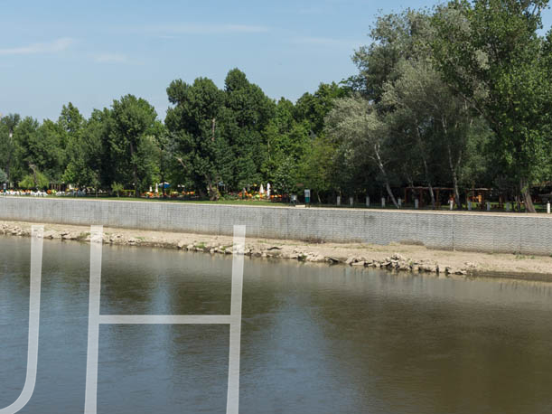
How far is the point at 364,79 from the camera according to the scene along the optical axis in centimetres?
6961

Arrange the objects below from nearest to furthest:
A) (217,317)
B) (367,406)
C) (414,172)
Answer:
(367,406)
(217,317)
(414,172)

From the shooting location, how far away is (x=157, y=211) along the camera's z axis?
184ft

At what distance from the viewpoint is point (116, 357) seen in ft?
71.1

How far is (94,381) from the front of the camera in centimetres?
1922

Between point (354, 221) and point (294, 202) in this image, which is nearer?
point (354, 221)

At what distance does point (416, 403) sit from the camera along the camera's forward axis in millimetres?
17973

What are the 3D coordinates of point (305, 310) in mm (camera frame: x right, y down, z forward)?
(1226, 4279, 28939)

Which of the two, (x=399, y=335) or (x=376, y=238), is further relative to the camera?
(x=376, y=238)

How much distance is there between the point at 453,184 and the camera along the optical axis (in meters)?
65.1

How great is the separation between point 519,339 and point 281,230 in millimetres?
25922

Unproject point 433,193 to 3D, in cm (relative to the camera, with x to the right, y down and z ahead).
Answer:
(1427, -119, 6420)

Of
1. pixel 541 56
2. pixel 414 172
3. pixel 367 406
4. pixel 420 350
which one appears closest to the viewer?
pixel 367 406

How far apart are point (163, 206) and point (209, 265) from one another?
15.2 meters

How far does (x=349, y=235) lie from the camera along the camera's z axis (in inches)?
1815

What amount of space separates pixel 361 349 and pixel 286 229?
26206 mm

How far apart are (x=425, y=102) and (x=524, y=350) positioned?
37.4 meters

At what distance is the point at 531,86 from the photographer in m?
48.6

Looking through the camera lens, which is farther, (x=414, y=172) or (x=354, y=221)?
(x=414, y=172)

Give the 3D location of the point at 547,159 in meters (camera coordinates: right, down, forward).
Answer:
(19.12, -3.35, 50.21)

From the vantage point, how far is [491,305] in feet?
99.7

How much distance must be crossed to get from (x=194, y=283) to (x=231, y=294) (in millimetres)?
3297

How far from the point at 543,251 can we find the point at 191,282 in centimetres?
1958
